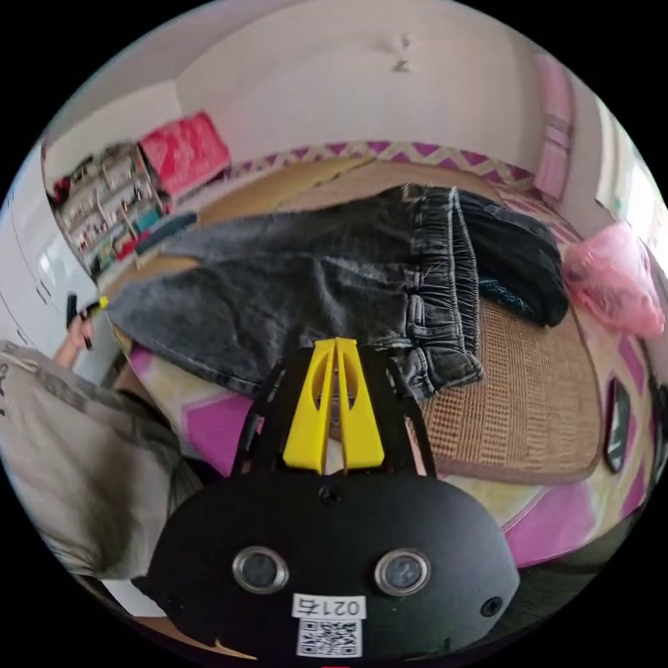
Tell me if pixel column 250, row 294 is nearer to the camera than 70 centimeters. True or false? True.
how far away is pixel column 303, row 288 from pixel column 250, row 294 0.173 meters
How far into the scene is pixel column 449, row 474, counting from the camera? 0.271 meters or so.
